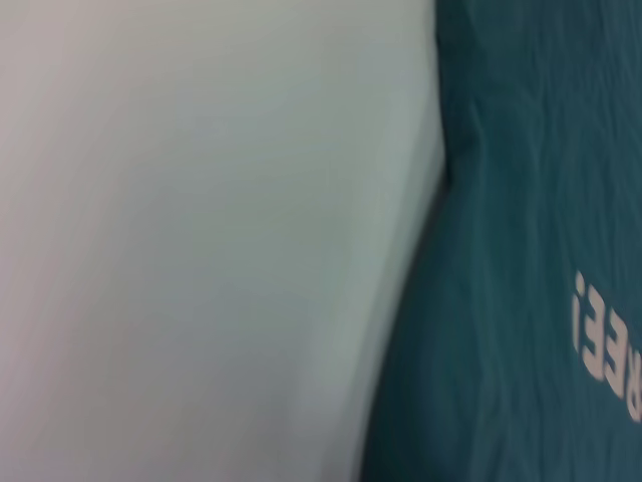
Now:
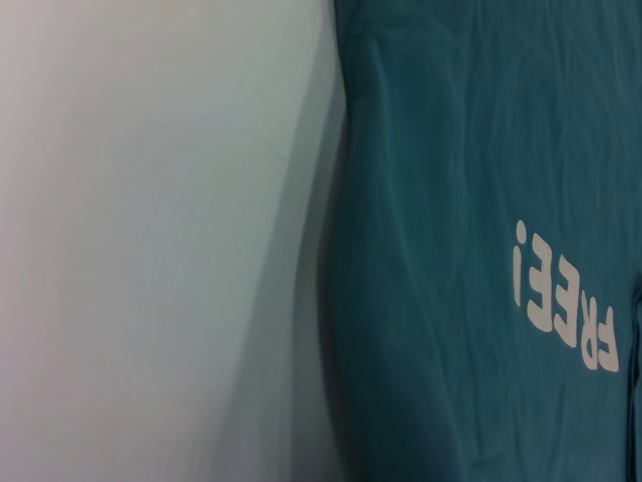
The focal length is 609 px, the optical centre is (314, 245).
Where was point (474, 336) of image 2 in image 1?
[541, 373]
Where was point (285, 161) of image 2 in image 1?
[402, 198]
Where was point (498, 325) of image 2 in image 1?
[559, 366]
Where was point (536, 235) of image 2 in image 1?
[591, 287]
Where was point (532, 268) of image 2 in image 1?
[587, 318]
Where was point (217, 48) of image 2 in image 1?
[359, 102]
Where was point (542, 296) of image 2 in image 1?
[595, 345]
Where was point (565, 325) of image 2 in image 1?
[613, 375]
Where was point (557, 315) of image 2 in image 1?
[607, 365]
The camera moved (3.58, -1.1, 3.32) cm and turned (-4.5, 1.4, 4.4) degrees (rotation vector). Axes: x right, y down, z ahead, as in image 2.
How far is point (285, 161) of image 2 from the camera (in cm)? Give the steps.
Same point in image 1: (402, 198)
Lens distortion: small
Corrected for the turn = (402, 198) rotated by (4.5, -1.4, -4.4) degrees = (382, 144)
Parallax in x = 382 - 285 = 97 px
Pixels from centre = 382 - 314 = 68 px
Depth = (focal length * move right - pixels from centre * move ahead) / parallax = (609 * 3.58 - 68 * 3.32) / 97 = (2180.22 - 225.76) / 97 = 1954.46 / 97 = 20.1 cm
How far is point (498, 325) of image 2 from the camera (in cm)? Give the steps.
Same point in image 1: (559, 366)
Lens distortion: small
Corrected for the turn = (559, 366) rotated by (4.5, -1.4, -4.4) degrees = (546, 298)
Parallax in x = 546 - 498 = 48 px
Pixels from centre = 546 - 314 = 232 px
Depth = (focal length * move right - pixels from centre * move ahead) / parallax = (609 * 3.58 - 232 * 3.32) / 48 = (2180.22 - 770.24) / 48 = 1409.98 / 48 = 29.4 cm
